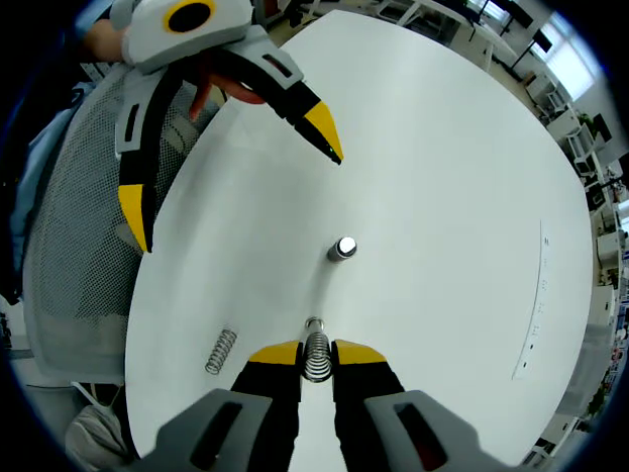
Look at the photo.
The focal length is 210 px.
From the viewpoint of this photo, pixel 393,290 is 8 in away.
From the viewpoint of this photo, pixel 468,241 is 9 in away.
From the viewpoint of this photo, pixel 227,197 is 8 in away.
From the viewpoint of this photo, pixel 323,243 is 8 in away.
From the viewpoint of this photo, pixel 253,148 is 9 in away.
